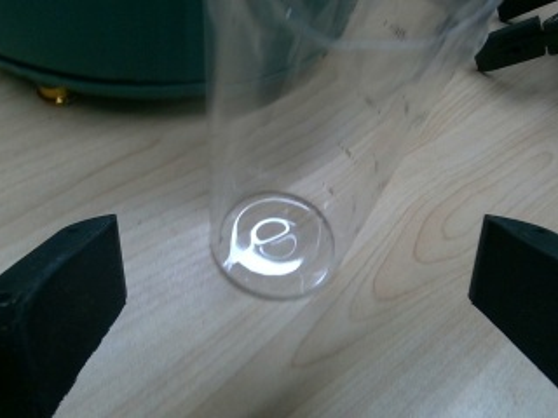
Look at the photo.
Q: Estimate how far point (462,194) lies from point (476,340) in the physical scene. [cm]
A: 7.9 cm
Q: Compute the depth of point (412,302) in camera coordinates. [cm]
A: 16.4 cm
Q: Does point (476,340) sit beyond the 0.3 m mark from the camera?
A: nope
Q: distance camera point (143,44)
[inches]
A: 6.0 in
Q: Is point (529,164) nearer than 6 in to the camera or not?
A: nope
